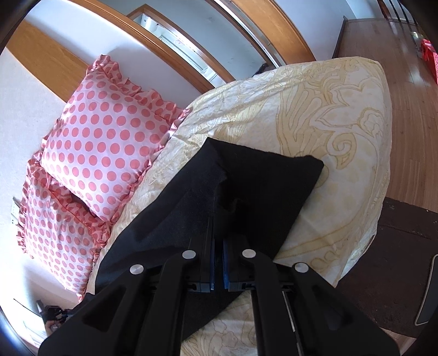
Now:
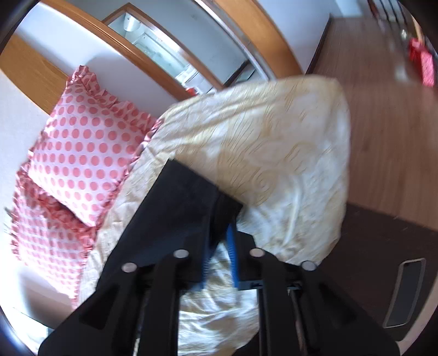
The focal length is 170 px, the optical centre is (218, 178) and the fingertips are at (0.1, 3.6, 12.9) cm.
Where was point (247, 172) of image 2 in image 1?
[318, 137]
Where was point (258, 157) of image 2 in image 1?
[327, 123]
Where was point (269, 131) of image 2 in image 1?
[331, 99]
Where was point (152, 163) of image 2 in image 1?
[182, 148]
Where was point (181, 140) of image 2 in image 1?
[221, 119]
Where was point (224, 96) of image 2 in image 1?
[266, 77]
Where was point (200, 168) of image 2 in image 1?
[253, 141]
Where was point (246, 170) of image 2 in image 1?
[317, 135]
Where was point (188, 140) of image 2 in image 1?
[230, 118]
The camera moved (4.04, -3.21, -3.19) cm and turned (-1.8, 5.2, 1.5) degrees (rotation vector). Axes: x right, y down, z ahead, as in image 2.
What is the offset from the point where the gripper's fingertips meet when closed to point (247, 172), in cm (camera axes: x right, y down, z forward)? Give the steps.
Same point in image 1: (318, 137)
Lens distortion: too large to triangulate
Estimated depth ≈ 14.8 cm
Right of the camera = (x - centre x) · depth / focal length = (247 - 218) · 14.8 / 170 = 2.5 cm
Down from the camera = (y - centre y) · depth / focal length = (172 - 178) · 14.8 / 170 = -0.5 cm
From the fingertips = (right, down, depth) - fingertips = (2.5, -0.5, 14.8) - (0.1, 3.6, 12.9) = (2.4, -4.1, 1.9) cm
Would the fingertips close on that exact spot? no
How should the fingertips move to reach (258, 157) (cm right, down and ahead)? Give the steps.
Same point in image 1: (327, 123)
Lens distortion: too large to triangulate
Estimated depth ≈ 14.8 cm
Right of the camera = (x - centre x) · depth / focal length = (258 - 218) · 14.8 / 170 = 3.5 cm
Down from the camera = (y - centre y) · depth / focal length = (157 - 178) · 14.8 / 170 = -1.8 cm
From the fingertips = (right, down, depth) - fingertips = (3.5, -1.8, 14.8) - (0.1, 3.6, 12.9) = (3.4, -5.4, 1.9) cm
Would the fingertips close on that exact spot? no
